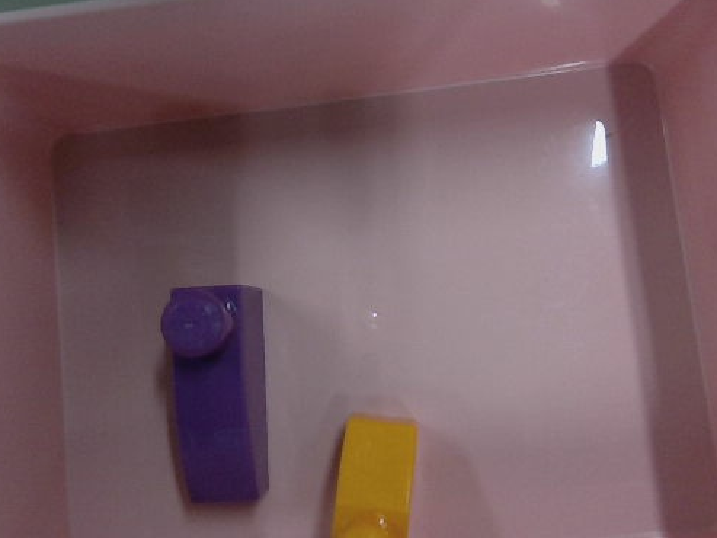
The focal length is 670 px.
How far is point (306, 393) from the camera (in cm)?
31.6
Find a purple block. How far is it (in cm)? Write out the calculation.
Location: (210, 324)
Edge pixels: (211, 287), (218, 501)
Apparent size = √((218 − 211)² + (501 − 287)²) = 214 px
Actual size ≈ 9.3 cm
Distance = focal length × actual size / apparent size = 670 × 9.3 / 214 = 29.1 cm
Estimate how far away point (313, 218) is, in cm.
32.6
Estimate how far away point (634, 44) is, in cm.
30.1
